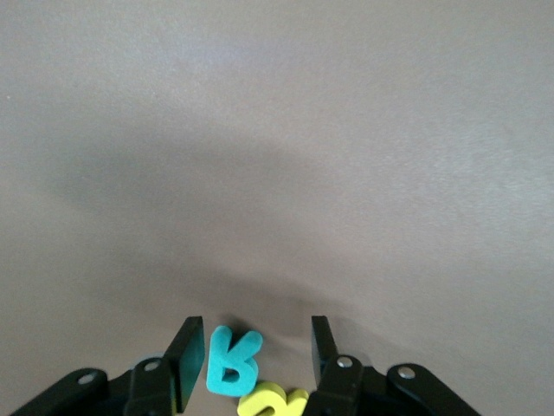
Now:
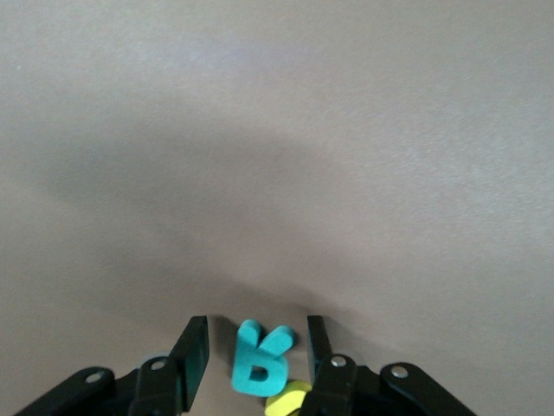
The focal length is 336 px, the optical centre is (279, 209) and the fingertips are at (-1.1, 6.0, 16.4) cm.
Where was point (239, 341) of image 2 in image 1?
[212, 345]
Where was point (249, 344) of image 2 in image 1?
[222, 348]
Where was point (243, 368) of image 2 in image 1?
[216, 370]
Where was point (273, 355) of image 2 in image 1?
[243, 358]
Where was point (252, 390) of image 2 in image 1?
[225, 391]
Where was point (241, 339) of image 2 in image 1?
[214, 343]
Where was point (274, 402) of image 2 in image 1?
[245, 402]
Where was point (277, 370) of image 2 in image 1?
[247, 372]
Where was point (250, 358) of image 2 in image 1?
[222, 361]
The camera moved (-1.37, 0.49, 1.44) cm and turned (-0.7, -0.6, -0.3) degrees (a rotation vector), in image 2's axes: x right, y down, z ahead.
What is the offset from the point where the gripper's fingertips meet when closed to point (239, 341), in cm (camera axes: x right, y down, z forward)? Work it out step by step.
Same point in image 1: (212, 345)
Lens distortion: small
With the camera's turn undone = (212, 345) rotated by (0.7, 0.6, 0.3) degrees = (215, 340)
Shift in x = 215 - 239 = -24 px
Pixels from centre = 215 - 279 = -64 px
Depth = (focal length · move right - pixels from centre · move ahead) / shift = (336 · (-1.37) - (-64) · 1.44) / (-24) = (-460.32 - (-92.16)) / (-24) = -368.16 / (-24) = 15.3 cm
Right of the camera = (x - centre x) · depth / focal length = (239 - 279) · 15.3 / 336 = -1.8 cm
Down from the camera = (y - centre y) · depth / focal length = (341 - 209) · 15.3 / 336 = 6.0 cm
Offset = (right, down, depth) - fingertips = (-1.8, 6.0, 15.3) - (-1.1, 6.0, 16.4) = (-0.7, 0.0, -1.1) cm
Between the fingers? yes
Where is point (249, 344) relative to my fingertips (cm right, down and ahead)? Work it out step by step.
Same point in image 1: (222, 348)
Lens distortion: small
With the camera's turn undone = (222, 348) rotated by (0.7, 0.6, 0.3) degrees = (225, 343)
Shift in x = 225 - 249 = -24 px
Pixels from centre = 225 - 279 = -54 px
Depth = (focal length · move right - pixels from centre · move ahead) / shift = (336 · (-1.37) - (-54) · 1.44) / (-24) = (-460.32 - (-77.76)) / (-24) = -382.56 / (-24) = 15.9 cm
Right of the camera = (x - centre x) · depth / focal length = (249 - 279) · 15.9 / 336 = -1.4 cm
Down from the camera = (y - centre y) · depth / focal length = (344 - 209) · 15.9 / 336 = 6.4 cm
Offset = (right, down, depth) - fingertips = (-1.4, 6.4, 15.9) - (-1.1, 6.0, 16.4) = (-0.3, 0.4, -0.5) cm
Between the fingers? yes
